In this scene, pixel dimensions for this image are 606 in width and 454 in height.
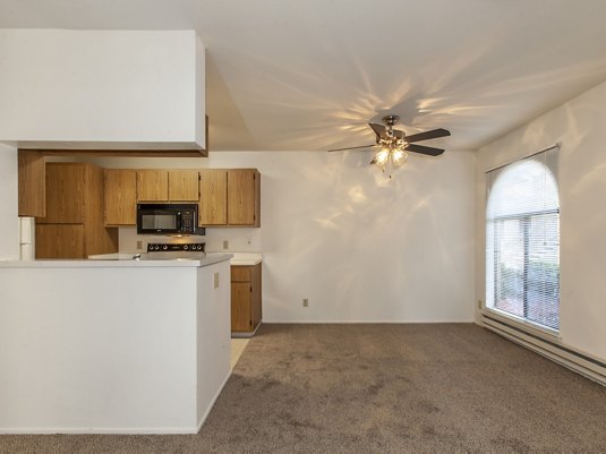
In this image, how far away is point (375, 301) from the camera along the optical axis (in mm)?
5444

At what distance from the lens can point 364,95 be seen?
3.36m

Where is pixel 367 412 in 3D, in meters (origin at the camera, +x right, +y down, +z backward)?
(0.44, 1.26, -2.63)

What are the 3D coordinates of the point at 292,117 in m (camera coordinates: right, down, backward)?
(-0.10, -1.11, -3.92)

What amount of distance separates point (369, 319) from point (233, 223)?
2.31 m

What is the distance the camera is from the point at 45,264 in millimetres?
2362

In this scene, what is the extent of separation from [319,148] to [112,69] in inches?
127

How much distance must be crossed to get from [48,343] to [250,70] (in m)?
2.27

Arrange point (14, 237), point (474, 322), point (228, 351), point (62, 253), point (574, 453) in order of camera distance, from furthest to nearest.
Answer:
1. point (474, 322)
2. point (62, 253)
3. point (228, 351)
4. point (14, 237)
5. point (574, 453)

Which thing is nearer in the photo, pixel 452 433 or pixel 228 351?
pixel 452 433

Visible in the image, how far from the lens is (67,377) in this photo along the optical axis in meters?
2.36

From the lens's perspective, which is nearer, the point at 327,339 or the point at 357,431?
the point at 357,431

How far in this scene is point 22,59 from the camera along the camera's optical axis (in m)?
2.40

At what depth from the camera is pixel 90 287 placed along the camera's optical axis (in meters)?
2.38

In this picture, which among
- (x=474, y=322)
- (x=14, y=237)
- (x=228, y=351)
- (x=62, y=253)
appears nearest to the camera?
(x=14, y=237)

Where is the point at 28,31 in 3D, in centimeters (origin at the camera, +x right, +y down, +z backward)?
(-170, -121, -240)

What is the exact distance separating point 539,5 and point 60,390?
3.53m

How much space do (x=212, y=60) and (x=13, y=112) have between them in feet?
4.24

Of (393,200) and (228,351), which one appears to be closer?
(228,351)

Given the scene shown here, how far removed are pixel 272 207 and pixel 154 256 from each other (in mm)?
1707

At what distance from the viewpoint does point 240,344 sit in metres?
4.35

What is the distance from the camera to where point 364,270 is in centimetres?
546

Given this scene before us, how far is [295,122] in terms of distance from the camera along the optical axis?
4.12m
